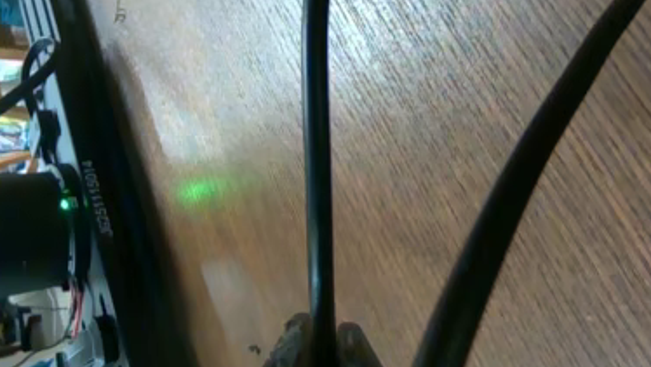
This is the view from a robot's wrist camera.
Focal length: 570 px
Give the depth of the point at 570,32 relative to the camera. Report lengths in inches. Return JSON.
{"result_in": 4.6}
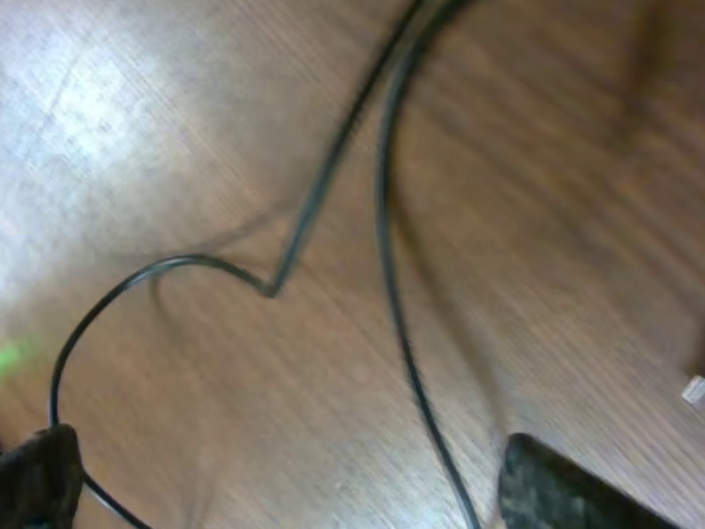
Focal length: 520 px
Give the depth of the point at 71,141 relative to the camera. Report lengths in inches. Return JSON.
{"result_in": 7.7}
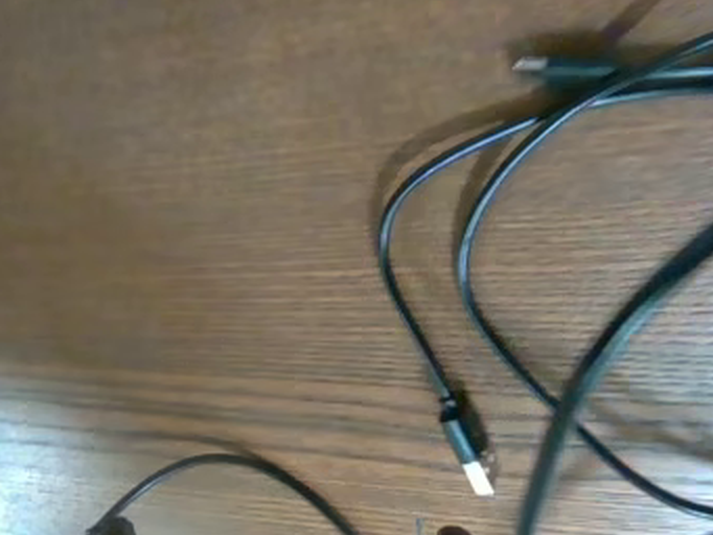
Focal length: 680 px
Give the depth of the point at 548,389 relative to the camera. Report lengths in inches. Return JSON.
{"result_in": 8.1}
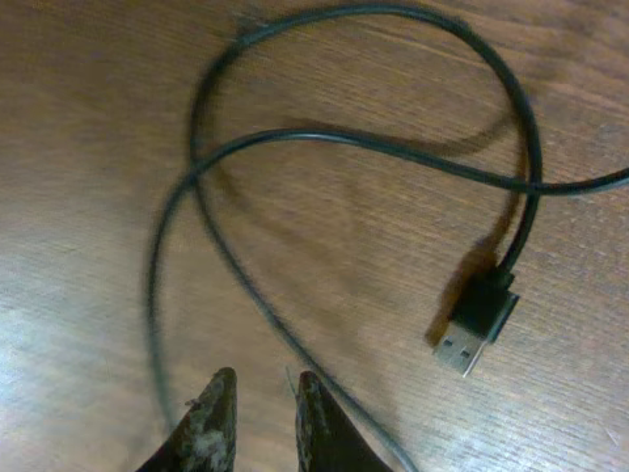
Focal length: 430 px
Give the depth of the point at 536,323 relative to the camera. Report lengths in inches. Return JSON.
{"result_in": 5.6}
